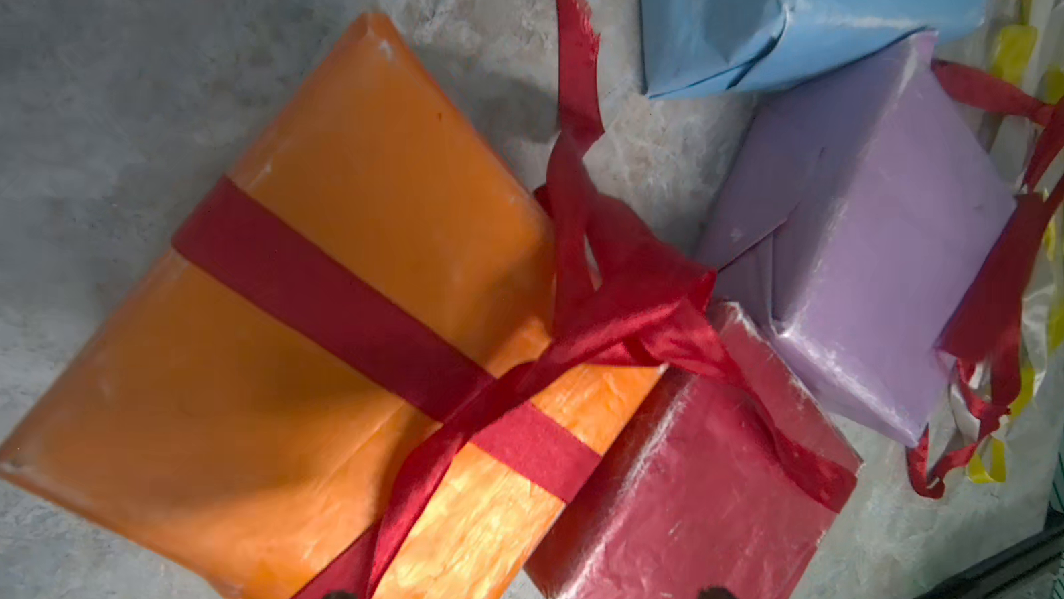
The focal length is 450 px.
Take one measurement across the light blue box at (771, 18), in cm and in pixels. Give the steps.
Physical size ≈ 15.1 cm
Endpoints: (642, 18), (983, 18)
Apparent size = 983 - 642 = 341 px
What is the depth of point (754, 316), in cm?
20.1
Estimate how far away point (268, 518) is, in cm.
12.0
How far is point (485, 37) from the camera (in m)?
0.199
